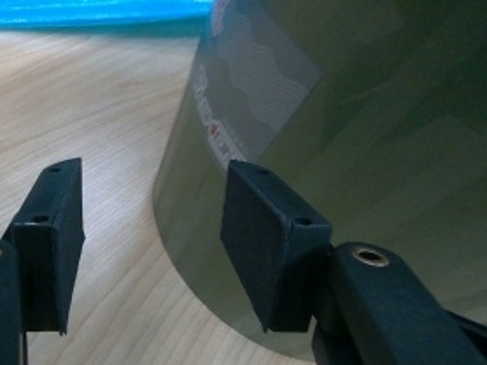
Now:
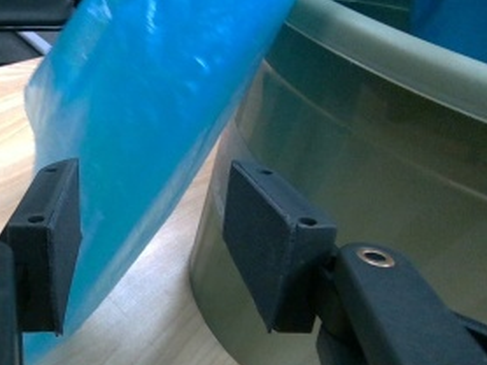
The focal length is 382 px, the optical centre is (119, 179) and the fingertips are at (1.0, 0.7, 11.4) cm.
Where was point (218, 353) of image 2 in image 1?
[189, 300]
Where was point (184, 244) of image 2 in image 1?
[150, 168]
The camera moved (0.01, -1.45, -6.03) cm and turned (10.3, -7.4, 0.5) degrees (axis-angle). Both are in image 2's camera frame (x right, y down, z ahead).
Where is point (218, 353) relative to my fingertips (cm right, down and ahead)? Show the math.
Same point in image 1: (189, 300)
Lens distortion: small
Corrected for the turn = (189, 300) rotated by (-10.3, 7.4, -0.5) degrees = (251, 386)
Parallax in x = 251 − 218 = 33 px
Pixels from centre = 251 − 119 = 132 px
Depth = (focal length × move right − pixels from centre × move ahead) / parallax = (382 × 0.01 − 132 × (-6.03)) / 33 = (3.82 − (-795.96)) / 33 = 799.78 / 33 = 24.2 cm
Right of the camera = (x − centre x) × depth / focal length = (218 − 119) × 24.2 / 382 = 6.3 cm
Down from the camera = (y − centre y) × depth / focal length = (353 − 179) × 24.2 / 382 = 11.0 cm
From the fingertips = (right, down, depth) − fingertips = (6.3, 11.0, 24.2) − (1.0, 0.7, 11.4) = (5.3, 10.3, 12.8) cm
Between the fingers? no
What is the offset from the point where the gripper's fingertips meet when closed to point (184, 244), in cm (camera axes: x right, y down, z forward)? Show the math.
Same point in image 1: (150, 168)
Lens distortion: small
Corrected for the turn = (150, 168) rotated by (-10.3, 7.4, -0.5) degrees = (201, 237)
Parallax in x = 201 − 184 = 17 px
Pixels from centre = 201 − 119 = 82 px
Depth = (focal length × move right − pixels from centre × move ahead) / parallax = (382 × 0.01 − 82 × (-6.03)) / 17 = (3.82 − (-494.46)) / 17 = 498.28 / 17 = 29.3 cm
Right of the camera = (x − centre x) × depth / focal length = (184 − 119) × 29.3 / 382 = 5.0 cm
Down from the camera = (y − centre y) × depth / focal length = (244 − 179) × 29.3 / 382 = 5.0 cm
From the fingertips = (right, down, depth) − fingertips = (5.0, 5.0, 29.3) − (1.0, 0.7, 11.4) = (4.0, 4.3, 17.9) cm
Between the fingers? no
